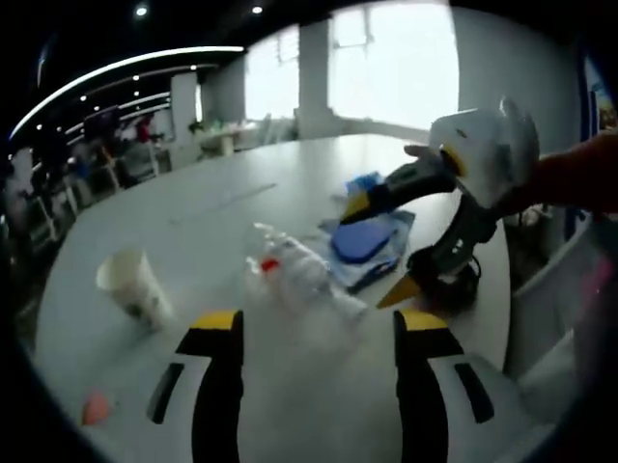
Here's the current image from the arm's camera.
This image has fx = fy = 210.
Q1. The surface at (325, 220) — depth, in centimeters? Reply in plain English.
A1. I'd say 33.8cm.

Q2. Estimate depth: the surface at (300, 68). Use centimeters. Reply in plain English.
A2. That's 253.6cm.

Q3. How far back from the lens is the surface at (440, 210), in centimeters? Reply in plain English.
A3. Looks like 41.5cm.

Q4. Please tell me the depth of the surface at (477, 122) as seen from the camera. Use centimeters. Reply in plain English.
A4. Roughly 8.8cm from the viewpoint.

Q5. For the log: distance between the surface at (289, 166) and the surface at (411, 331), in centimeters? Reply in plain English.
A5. Straight line: 68.5cm.

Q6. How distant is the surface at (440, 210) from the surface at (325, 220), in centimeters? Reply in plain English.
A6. Looks like 28.5cm.

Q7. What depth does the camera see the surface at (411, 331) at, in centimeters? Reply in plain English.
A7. Estimated at 8.4cm.

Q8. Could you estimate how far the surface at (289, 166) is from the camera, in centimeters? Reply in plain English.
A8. It's about 69.9cm away.

